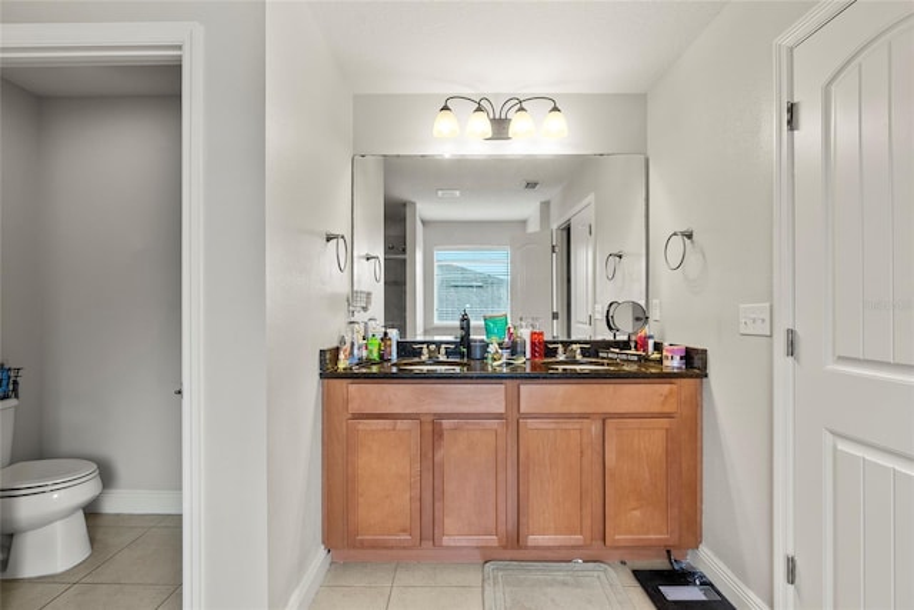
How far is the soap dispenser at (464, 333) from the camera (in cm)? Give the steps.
Edge pixels: (465, 307), (465, 359)
Actual size ≈ 28.8 cm
Size in pixels = 359 - 307 = 52 px
Focal length ≈ 490 px
Depth = focal length × actual size / size in pixels = 490 × 28.8 / 52 = 271.4 cm
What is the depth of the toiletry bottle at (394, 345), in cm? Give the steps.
Edge pixels: (394, 328), (396, 361)
Actual size ≈ 17.9 cm
Size in pixels = √((396 - 394)² + (361 - 328)²) = 33 px
Depth = focal length × actual size / size in pixels = 490 × 17.9 / 33 = 265.8 cm
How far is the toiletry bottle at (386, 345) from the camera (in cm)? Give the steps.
Edge pixels: (386, 329), (386, 361)
Actual size ≈ 17.3 cm
Size in pixels = 361 - 329 = 32 px
Depth = focal length × actual size / size in pixels = 490 × 17.3 / 32 = 264.9 cm
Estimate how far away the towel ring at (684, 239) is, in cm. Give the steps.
Edge pixels: (691, 228), (670, 270)
Actual size ≈ 22.3 cm
Size in pixels = √((691 - 670)² + (270 - 228)²) = 47 px
Depth = focal length × actual size / size in pixels = 490 × 22.3 / 47 = 232.5 cm
